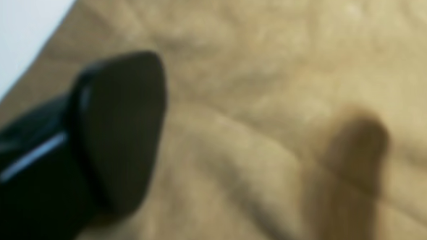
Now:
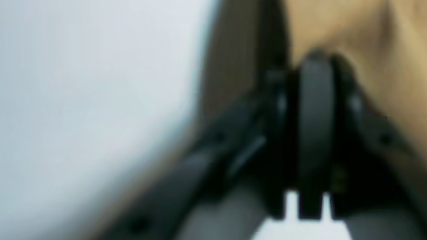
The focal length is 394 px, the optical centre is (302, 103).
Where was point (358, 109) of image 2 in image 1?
moved
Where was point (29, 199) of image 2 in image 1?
out of view
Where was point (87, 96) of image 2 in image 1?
out of view
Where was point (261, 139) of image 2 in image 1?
on the gripper
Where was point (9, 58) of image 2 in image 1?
out of view
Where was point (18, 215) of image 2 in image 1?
out of view
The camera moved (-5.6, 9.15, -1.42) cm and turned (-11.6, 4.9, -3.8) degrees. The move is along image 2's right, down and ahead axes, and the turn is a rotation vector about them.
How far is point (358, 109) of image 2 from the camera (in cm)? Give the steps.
In image 1: it moved, so can't triangulate
Depth by eye ≈ 9.7 cm
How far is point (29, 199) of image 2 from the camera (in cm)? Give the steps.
In image 1: out of view, so can't triangulate
Depth by eye ≈ 10.3 cm
